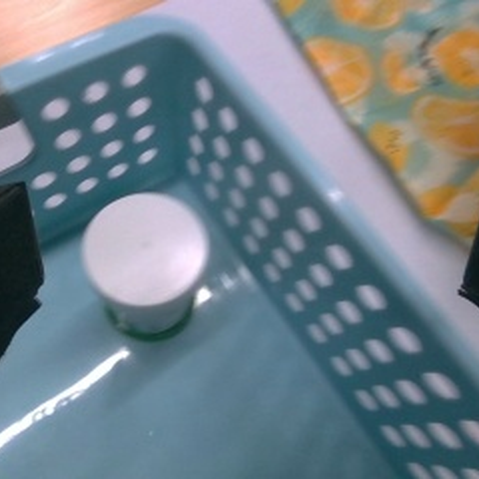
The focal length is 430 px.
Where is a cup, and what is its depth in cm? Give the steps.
Pixel: (144, 262)
Opposite edges: (82, 264), (206, 264)
Size in pixels = 206 - 82 = 124 px
Actual size ≈ 4.0 cm
Distance from the camera = focal length × actual size / size in pixels = 430 × 4.0 / 124 = 13.9 cm
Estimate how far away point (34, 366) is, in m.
0.17
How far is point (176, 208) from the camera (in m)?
0.15
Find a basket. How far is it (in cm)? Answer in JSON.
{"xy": [280, 248], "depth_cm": 16.2}
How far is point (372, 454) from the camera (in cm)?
17.2
